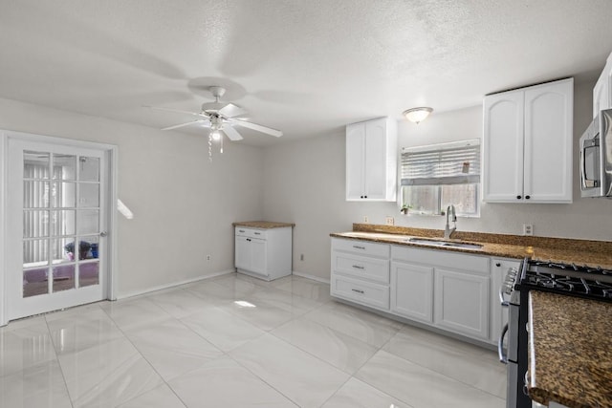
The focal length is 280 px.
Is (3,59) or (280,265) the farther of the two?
(280,265)

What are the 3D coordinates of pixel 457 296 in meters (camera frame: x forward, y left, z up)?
(2.69, -1.43, -0.88)

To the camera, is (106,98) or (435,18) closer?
(435,18)

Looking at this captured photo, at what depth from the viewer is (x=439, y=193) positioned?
346 centimetres

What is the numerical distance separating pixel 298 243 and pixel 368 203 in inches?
59.6

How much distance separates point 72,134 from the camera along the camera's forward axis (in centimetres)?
336

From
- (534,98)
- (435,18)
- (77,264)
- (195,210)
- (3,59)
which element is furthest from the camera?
(195,210)

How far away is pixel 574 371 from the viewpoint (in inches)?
27.4

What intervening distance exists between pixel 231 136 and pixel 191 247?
2.18 m

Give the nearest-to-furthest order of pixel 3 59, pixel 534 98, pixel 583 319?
pixel 583 319, pixel 3 59, pixel 534 98

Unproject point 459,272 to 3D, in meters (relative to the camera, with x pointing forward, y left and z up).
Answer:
(2.68, -1.45, -0.65)

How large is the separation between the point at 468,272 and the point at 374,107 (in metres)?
1.94

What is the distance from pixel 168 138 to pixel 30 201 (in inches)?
69.0

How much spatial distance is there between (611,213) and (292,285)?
3.65 meters

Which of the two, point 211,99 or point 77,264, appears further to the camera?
point 77,264

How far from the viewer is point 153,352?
8.12 ft

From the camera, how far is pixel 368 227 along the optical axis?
13.1ft

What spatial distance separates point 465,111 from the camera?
3.21 meters

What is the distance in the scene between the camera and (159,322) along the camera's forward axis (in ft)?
10.1

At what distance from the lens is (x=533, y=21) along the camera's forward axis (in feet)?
5.36

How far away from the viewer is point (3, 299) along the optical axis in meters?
2.96

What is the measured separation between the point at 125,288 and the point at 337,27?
3.99 m

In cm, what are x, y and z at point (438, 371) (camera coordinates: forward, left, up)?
(224, -104, -132)
